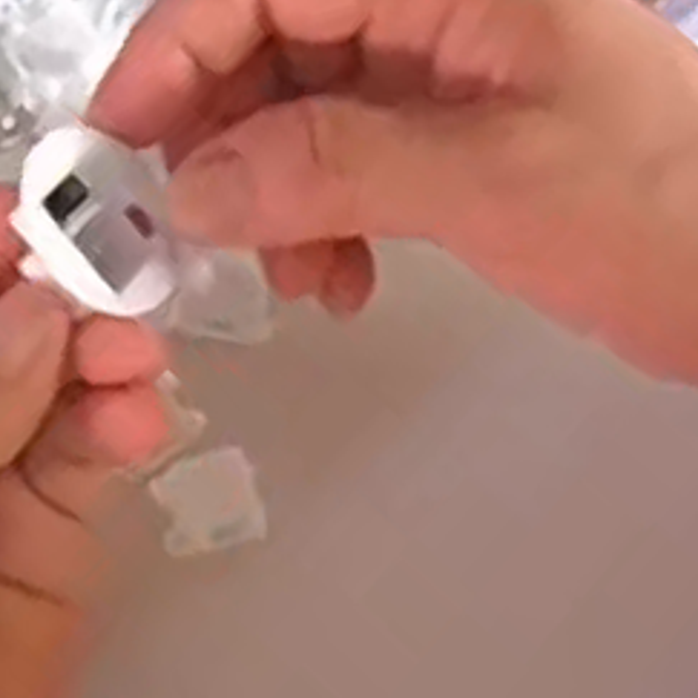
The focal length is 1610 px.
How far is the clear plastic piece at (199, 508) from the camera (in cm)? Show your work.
Opposite edges: (159, 516), (258, 484)
Physical span ~ 2.2 cm
Span in pixels = sqrt((258 - 159)**2 + (516 - 484)**2) = 104 px
Depth = focal length * physical span / span in pixels = 1610 * 2.2 / 104 = 34.1 cm
